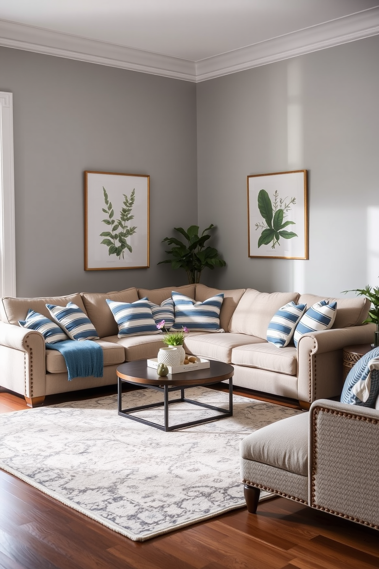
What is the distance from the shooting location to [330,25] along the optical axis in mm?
5723

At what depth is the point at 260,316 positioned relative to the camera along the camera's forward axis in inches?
236

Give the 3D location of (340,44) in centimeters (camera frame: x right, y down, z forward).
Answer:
(142, -226, 578)

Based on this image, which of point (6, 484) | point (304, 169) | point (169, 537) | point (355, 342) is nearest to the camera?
point (169, 537)

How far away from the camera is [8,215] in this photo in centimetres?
593

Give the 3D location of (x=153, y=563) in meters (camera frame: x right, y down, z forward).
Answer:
(-0.15, 1.18, 2.60)

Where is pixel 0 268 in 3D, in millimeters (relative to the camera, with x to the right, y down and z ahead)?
(-1818, -152, 5902)

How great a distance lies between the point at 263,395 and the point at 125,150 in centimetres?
310

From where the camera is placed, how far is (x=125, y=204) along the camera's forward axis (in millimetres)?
6781

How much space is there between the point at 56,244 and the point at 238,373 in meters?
2.32

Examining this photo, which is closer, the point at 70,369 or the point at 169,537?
the point at 169,537

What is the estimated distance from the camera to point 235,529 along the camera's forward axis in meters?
2.92

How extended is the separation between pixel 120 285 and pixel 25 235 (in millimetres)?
1243

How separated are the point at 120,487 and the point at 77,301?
2.87 m

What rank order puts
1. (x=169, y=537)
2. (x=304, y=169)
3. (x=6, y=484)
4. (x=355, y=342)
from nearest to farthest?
(x=169, y=537)
(x=6, y=484)
(x=355, y=342)
(x=304, y=169)

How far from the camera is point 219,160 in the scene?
7.16 metres

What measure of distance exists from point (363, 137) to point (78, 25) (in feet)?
9.31

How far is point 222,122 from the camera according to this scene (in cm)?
707

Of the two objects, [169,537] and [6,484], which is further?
[6,484]

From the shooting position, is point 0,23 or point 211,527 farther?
point 0,23

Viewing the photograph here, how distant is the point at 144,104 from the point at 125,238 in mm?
1524

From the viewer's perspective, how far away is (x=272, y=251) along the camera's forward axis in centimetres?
655

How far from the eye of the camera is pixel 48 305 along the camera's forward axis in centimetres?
568
